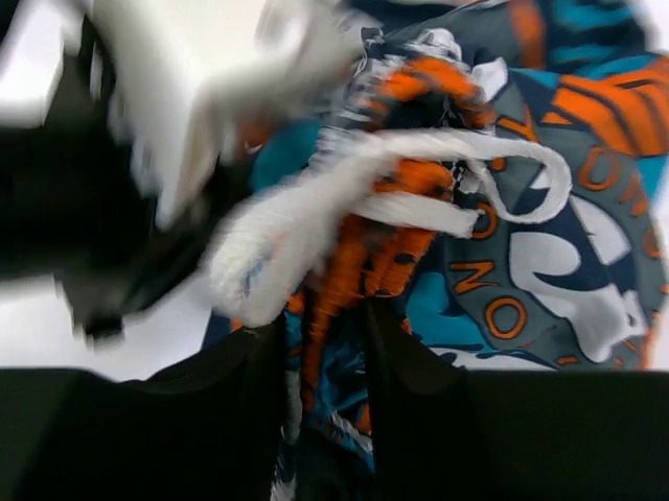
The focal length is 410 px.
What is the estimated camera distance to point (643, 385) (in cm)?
3.3

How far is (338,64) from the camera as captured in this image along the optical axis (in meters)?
0.113

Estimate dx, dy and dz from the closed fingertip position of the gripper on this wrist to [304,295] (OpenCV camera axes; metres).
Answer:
(-0.006, -0.005, -0.025)

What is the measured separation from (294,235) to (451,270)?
72mm

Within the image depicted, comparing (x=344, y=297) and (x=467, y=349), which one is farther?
(x=467, y=349)

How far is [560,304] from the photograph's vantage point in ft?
0.489

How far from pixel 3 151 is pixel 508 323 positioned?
0.550 ft

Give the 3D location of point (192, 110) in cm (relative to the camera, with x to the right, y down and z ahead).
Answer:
(-3.6, -3.3, 9.7)

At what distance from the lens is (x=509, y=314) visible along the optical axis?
0.150 metres

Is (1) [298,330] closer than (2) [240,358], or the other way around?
(2) [240,358]

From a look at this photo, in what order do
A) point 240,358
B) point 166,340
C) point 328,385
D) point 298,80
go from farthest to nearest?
point 166,340 > point 328,385 > point 298,80 > point 240,358

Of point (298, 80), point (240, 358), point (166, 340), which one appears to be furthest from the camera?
point (166, 340)

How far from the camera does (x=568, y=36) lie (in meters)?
0.220

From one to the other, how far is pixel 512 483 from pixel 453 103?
0.102 m

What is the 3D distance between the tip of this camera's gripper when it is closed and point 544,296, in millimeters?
79

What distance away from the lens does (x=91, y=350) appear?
0.265m

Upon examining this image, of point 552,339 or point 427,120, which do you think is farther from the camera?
point 552,339

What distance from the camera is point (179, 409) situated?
4.6 centimetres

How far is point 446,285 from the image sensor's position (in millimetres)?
152

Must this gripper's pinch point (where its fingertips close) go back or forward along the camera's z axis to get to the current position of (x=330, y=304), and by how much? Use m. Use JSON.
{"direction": "back", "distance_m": 0.027}

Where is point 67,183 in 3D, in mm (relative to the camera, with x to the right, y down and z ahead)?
(-83, -19, 122)

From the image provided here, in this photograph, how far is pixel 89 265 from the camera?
13.5 centimetres

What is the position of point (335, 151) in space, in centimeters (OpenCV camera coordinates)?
(-0.2, -2.5, 10.6)

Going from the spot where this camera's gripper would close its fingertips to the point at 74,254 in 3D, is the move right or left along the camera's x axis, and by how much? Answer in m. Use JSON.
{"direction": "left", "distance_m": 0.079}

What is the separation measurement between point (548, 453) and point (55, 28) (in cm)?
34.3

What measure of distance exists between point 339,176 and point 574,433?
0.082 m

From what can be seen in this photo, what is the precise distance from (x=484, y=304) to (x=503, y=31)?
0.517ft
